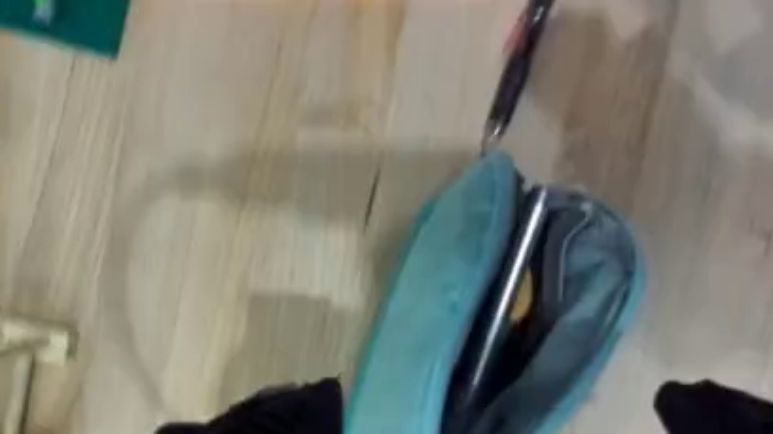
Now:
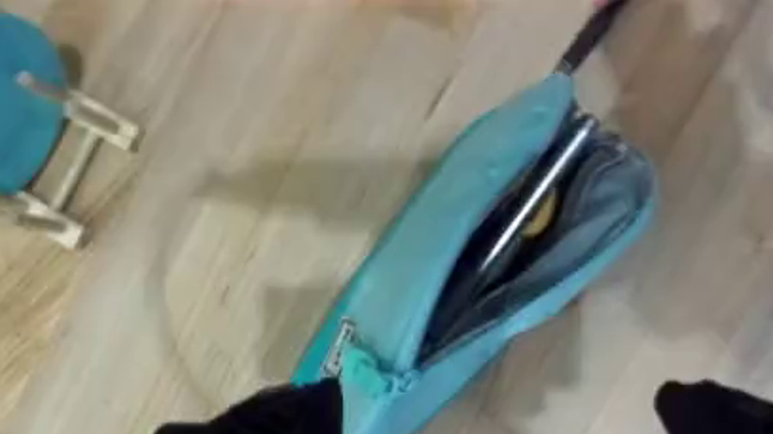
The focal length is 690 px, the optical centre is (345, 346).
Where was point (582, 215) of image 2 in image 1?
[566, 294]
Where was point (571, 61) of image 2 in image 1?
[499, 119]
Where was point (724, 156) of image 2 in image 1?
[700, 160]
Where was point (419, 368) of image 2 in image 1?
out of view
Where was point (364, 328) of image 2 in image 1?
out of view
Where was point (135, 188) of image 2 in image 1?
[86, 392]
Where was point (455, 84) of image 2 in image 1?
[384, 178]
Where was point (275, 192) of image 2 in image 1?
[232, 350]
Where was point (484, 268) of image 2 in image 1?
[477, 378]
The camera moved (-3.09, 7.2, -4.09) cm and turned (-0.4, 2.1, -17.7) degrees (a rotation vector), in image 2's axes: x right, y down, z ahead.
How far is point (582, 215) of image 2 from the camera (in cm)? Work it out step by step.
Same point in image 1: (566, 294)
Lens distortion: small
Without the rotation = (566, 294) rotated by (0.4, -2.1, 17.7) degrees = (545, 355)
Parallax in y = 355 - 215 = 140 px
Pixels from centre = 355 - 346 = 9 px
Depth = (focal length * move down - pixels from centre * move ahead) / parallax = (690 * 7.2 - 9 * (-4.09)) / 140 = (4968 - (-36.81)) / 140 = 5004.81 / 140 = 35.7 cm
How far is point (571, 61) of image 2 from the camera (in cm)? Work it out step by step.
Same point in image 1: (499, 119)
Lens distortion: small
Without the rotation = (499, 119) rotated by (0.4, -2.1, 17.7) degrees = (535, 169)
Parallax in y = 169 - 61 = 108 px
Pixels from centre = 169 - 346 = -177 px
Depth = (focal length * move down - pixels from centre * move ahead) / parallax = (690 * 7.2 - (-177) * (-4.09)) / 108 = (4968 - 723.93) / 108 = 4244.07 / 108 = 39.3 cm
